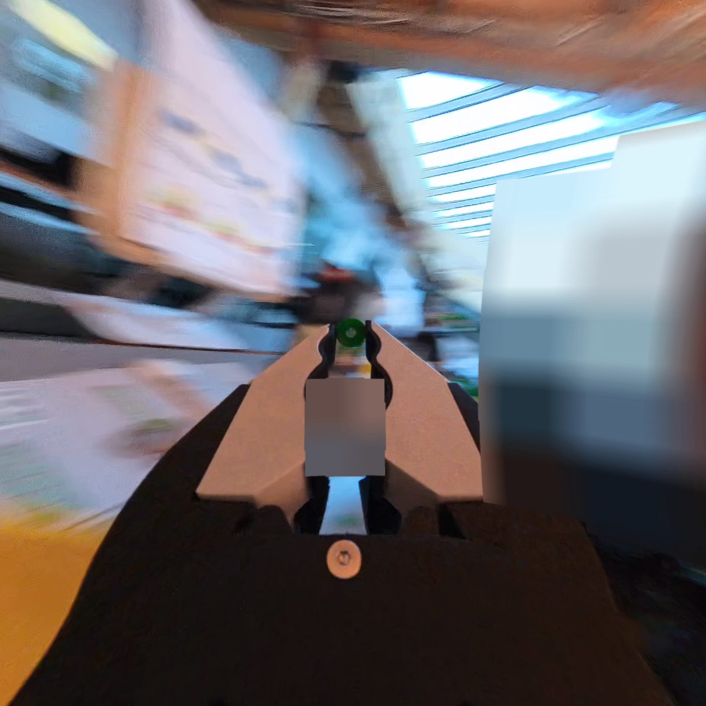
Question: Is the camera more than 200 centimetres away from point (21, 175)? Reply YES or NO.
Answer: NO

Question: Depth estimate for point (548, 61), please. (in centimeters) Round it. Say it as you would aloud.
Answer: two hundred two centimetres

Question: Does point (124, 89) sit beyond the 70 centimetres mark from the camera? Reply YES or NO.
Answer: NO

